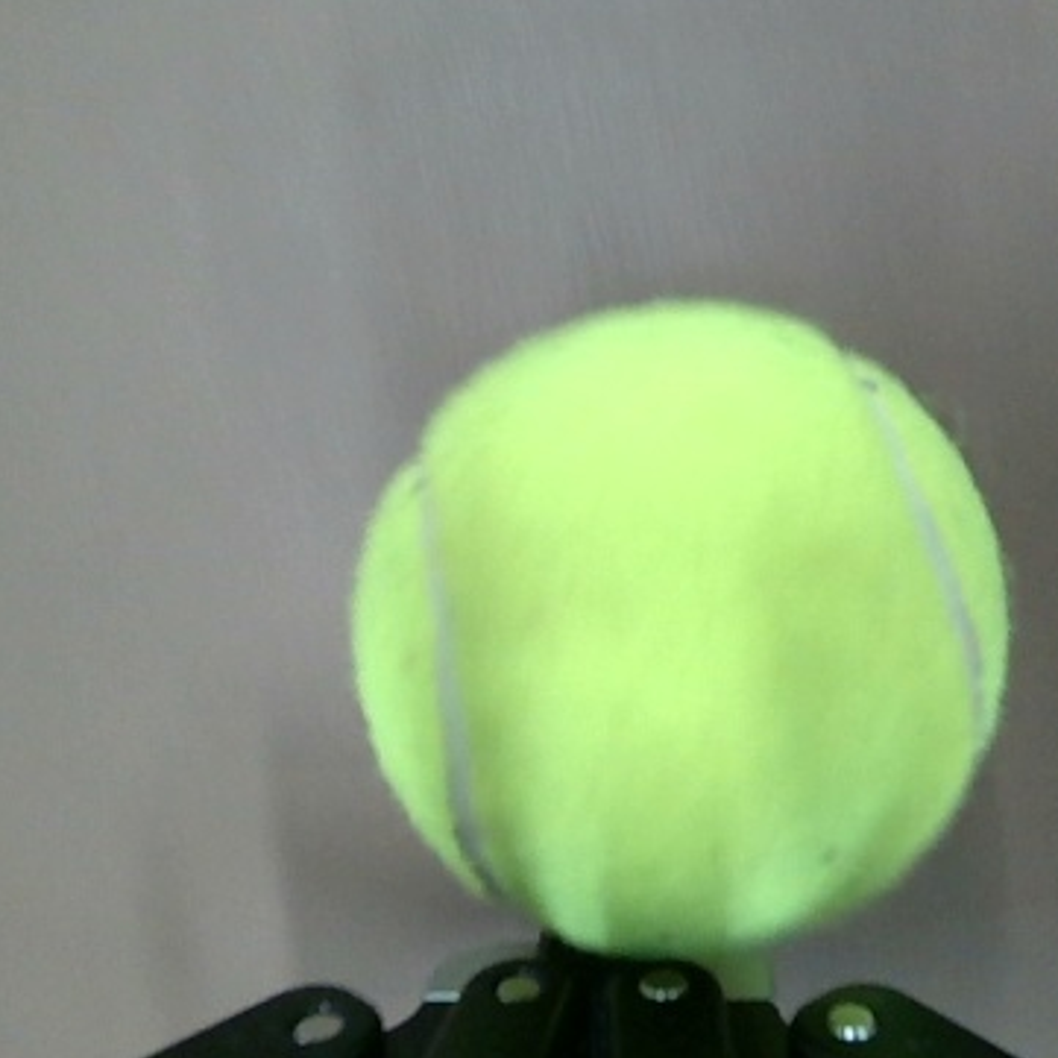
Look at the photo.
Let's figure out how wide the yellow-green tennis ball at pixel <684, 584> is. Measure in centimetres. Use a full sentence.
Measured across, the yellow-green tennis ball at pixel <684, 584> comes to 8.0 cm.
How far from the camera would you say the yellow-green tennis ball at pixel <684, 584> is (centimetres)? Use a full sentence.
The yellow-green tennis ball at pixel <684, 584> lies at roughly 13.1 cm from the camera.
